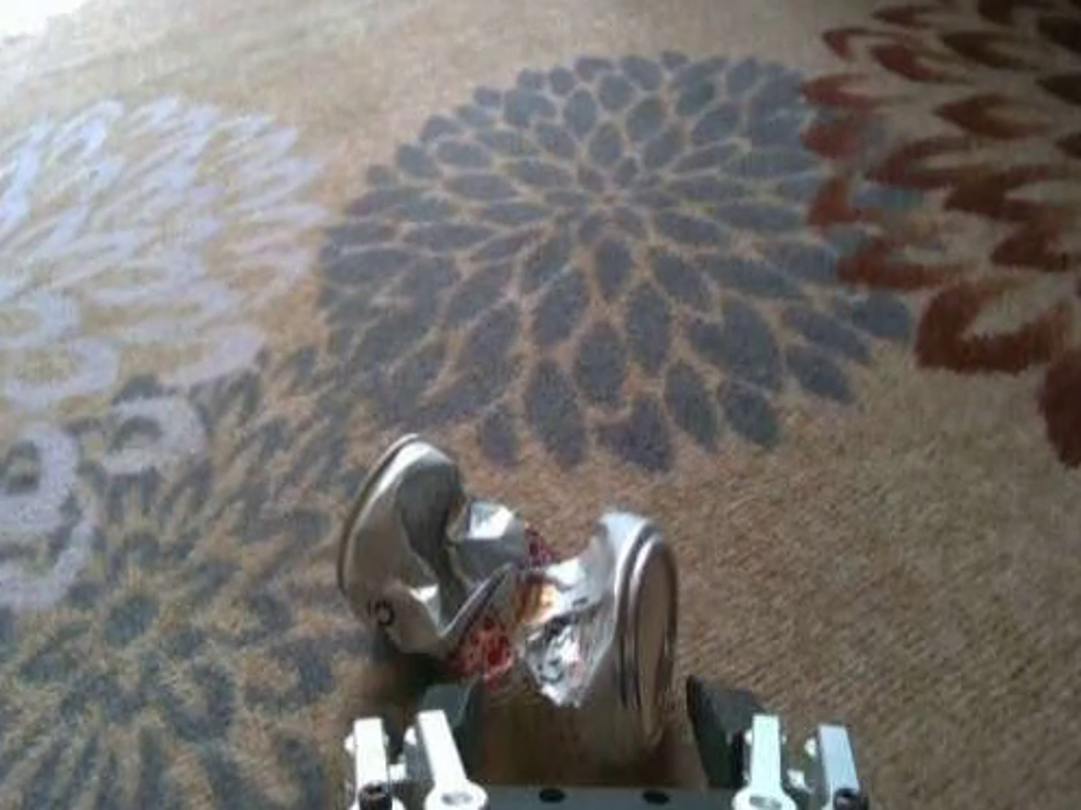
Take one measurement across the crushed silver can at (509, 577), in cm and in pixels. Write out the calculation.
True size ≈ 10.7 cm
Opposite edges: (358, 495), (672, 666)
Apparent size = √((672 − 358)² + (666 − 495)²) = 358 px
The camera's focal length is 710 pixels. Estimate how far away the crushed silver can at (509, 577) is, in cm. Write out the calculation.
Distance = focal length × true size ÷ apparent size = 710 × 10.7 ÷ 358 = 21.2 cm
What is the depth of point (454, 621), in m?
0.222
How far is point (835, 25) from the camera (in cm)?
52.3
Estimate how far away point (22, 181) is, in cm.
56.1
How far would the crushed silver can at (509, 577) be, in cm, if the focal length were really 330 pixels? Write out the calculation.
Distance = focal length × true size ÷ apparent size = 330 × 10.7 ÷ 358 = 9.9 cm
